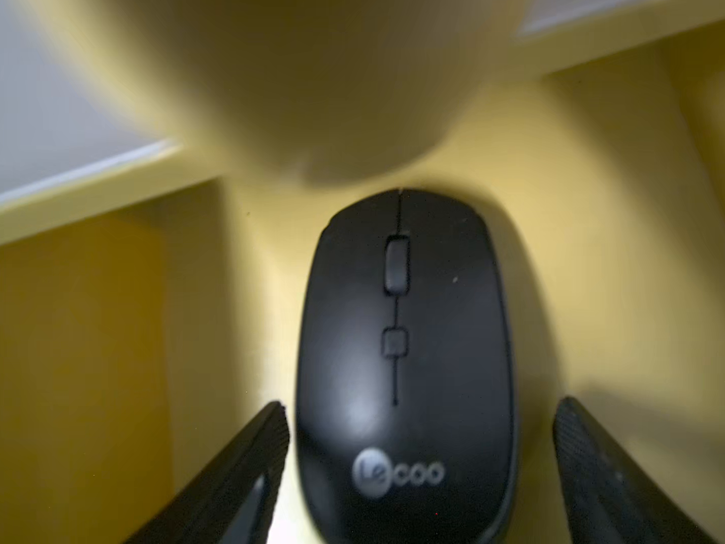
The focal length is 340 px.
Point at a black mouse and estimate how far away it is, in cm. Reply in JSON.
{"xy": [407, 403], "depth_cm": 7.9}
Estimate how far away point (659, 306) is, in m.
0.106
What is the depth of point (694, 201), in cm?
11.1
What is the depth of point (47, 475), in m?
0.079
